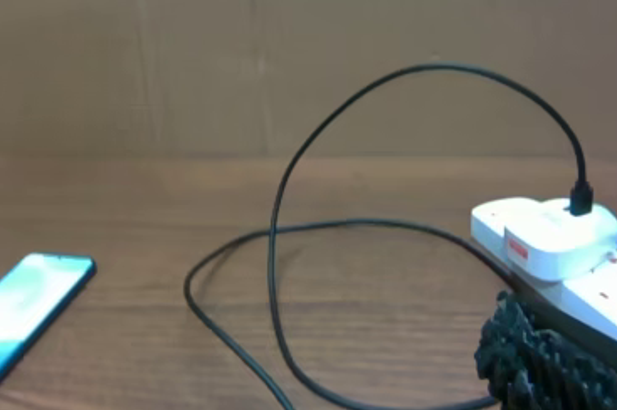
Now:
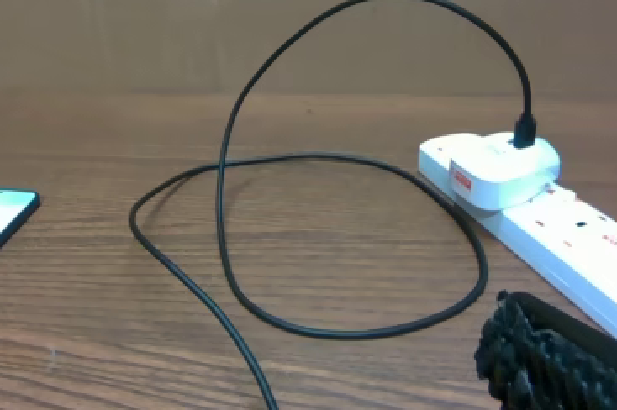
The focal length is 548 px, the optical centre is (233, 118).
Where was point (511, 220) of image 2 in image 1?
[573, 292]
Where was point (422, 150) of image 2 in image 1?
[475, 216]
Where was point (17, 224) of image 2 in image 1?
[75, 291]
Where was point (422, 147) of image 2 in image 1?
[475, 212]
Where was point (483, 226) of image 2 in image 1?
[543, 296]
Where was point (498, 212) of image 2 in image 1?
[558, 283]
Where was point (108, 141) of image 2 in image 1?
[160, 208]
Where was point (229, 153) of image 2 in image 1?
[279, 220]
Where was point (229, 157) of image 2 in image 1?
[280, 223]
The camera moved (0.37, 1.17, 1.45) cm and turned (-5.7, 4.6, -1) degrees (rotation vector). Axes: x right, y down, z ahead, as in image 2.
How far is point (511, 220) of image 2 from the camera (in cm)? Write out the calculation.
In image 1: (573, 292)
Lens distortion: small
Without the rotation = (573, 292) rotated by (5.7, -4.6, 1) degrees = (505, 233)
Disparity in y = 233 - 220 = 13 px
Pixels from centre = 233 - 118 = 115 px
Depth = (focal length × move down - pixels from centre × move ahead) / disparity = (548 × 1.17 - 115 × 1.45) / 13 = (641.16 - 166.75) / 13 = 474.41 / 13 = 36.5 cm
